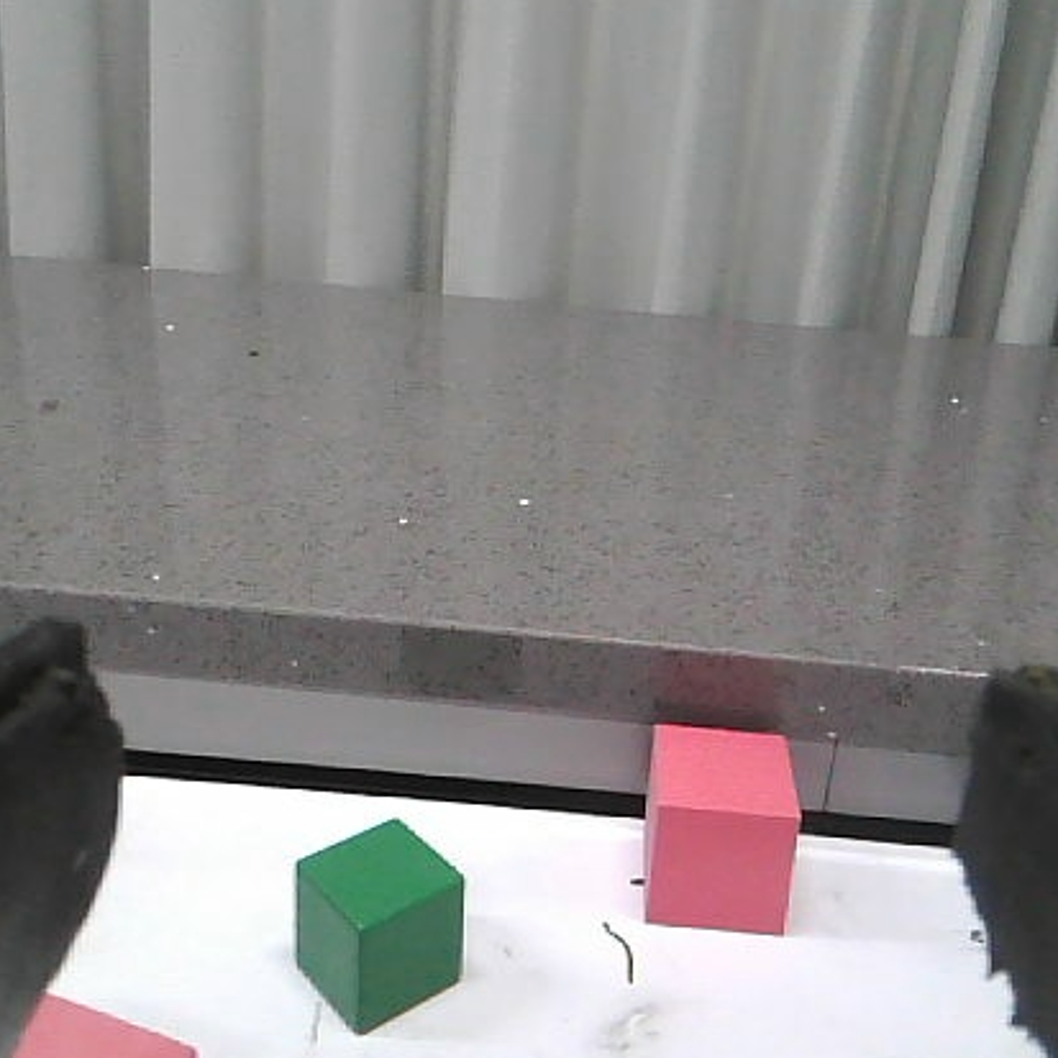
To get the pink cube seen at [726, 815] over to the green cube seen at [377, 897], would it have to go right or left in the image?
Left.
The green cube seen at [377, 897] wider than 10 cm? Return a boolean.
False
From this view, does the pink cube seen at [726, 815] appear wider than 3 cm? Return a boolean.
True
